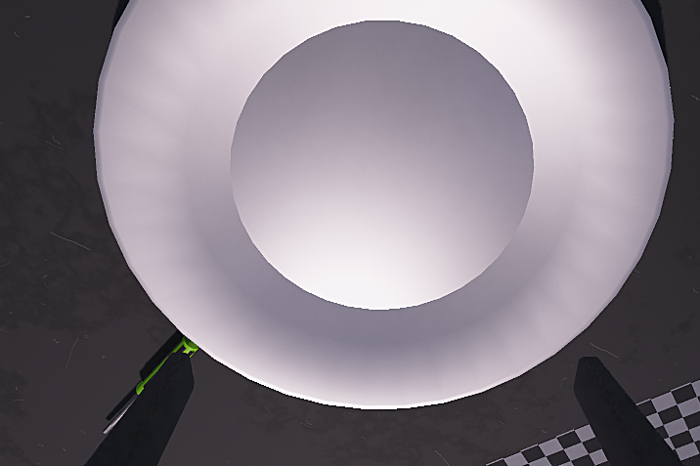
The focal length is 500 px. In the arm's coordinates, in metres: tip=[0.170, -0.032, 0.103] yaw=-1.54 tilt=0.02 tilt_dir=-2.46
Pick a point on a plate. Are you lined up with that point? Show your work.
Plate: pixel (382, 181)
Where the gripper would land: (377, 197)
Error right in the picture ≈ 0.002 m
Error up in the picture ≈ 0.009 m
Picture right, in the arm's axes = (cos(yaw), sin(yaw)) = (cos(-1.54), sin(-1.54)) = (0.031, -1.000)
Picture up, in the arm's axes = (-sin(yaw), cos(yaw)) = (1.000, 0.031)
Move = error right × picture right + error up × picture up = 0.002 × (0.031, -1.000) + 0.009 × (1.000, 0.031) = (0.009, -0.002) m
Goal = tip + move = (0.170, -0.032) + (0.009, -0.002) = (0.179, -0.034) m
Length of the move = √(0.009² + (-0.002)²) = 0.009 m
Lined up (within 0.02 m)? 0.009 < 0.02, so yes
